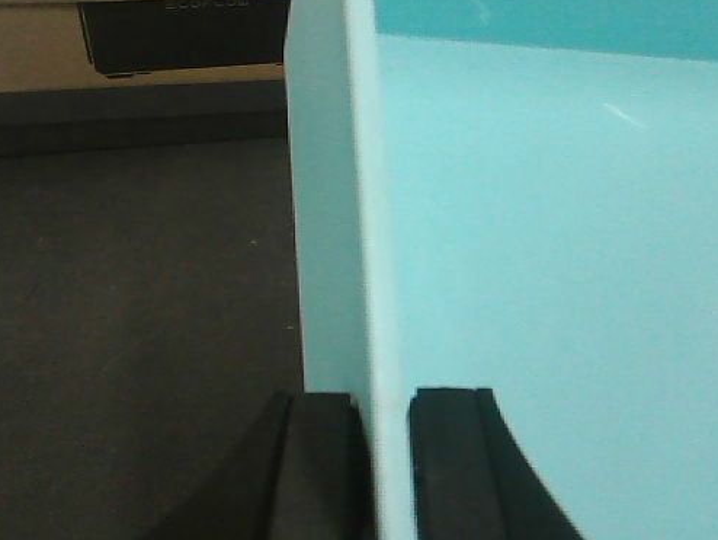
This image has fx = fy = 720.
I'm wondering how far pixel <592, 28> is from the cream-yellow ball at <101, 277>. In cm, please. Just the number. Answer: Cream-yellow ball not found.
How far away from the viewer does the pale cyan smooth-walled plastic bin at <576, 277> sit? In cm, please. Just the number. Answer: 21.9
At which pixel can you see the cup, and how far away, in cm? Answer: No cup visible.
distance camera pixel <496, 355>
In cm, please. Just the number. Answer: 20.7
